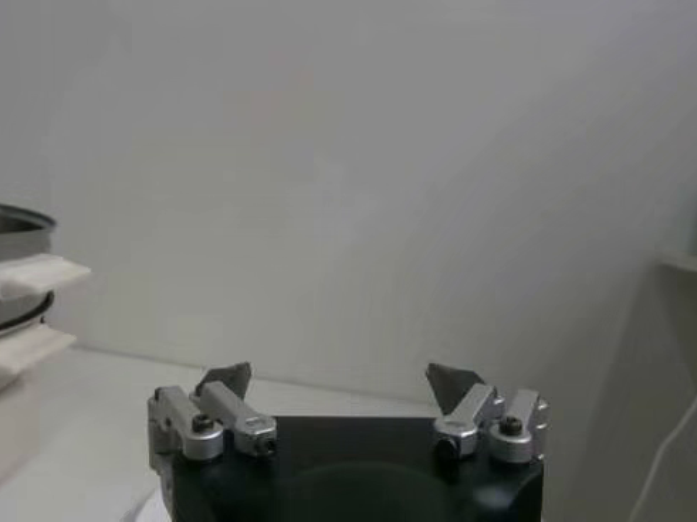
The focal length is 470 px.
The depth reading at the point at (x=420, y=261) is 66 centimetres.
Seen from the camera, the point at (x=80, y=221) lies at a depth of 66 centimetres.
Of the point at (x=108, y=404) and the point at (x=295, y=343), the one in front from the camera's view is the point at (x=108, y=404).
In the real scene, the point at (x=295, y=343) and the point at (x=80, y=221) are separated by 36 centimetres, point to point.
